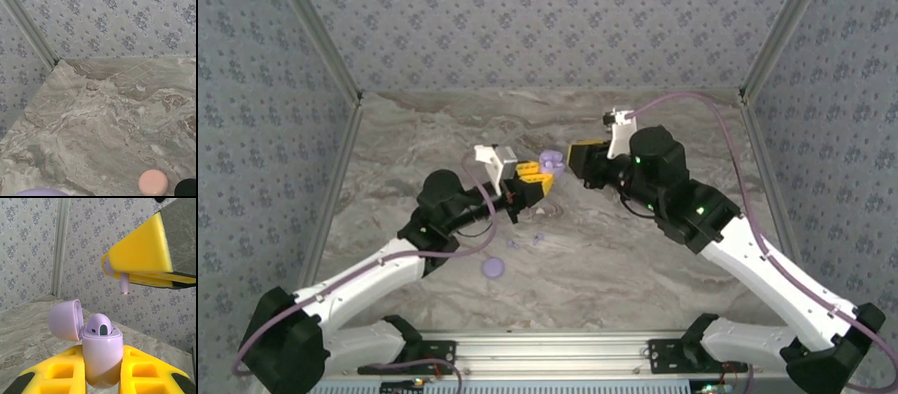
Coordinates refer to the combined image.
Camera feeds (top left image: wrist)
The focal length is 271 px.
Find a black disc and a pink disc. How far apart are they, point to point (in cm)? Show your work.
Black disc: pixel (191, 192), depth ≈ 40.8 cm
Pink disc: pixel (153, 183), depth ≈ 44.8 cm
Offset across the image ≈ 4.7 cm
Depth offset = 44.8 − 40.8 = 4.0 cm
Total distance = √(offset across the image² + depth offset²) = √(4.7² + 4.0²) = 6.2 cm
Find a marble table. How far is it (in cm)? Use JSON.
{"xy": [145, 115], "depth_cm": 57.5}
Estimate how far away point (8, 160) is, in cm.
69.0
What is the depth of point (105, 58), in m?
0.784
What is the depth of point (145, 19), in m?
0.632
